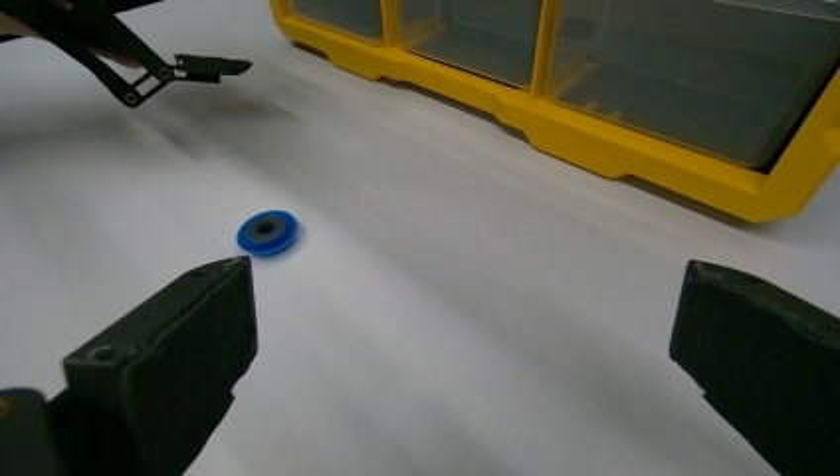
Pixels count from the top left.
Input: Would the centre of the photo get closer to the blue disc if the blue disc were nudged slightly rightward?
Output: yes
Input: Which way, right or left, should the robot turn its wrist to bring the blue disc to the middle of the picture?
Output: left
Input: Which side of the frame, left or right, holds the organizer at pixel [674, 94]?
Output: right
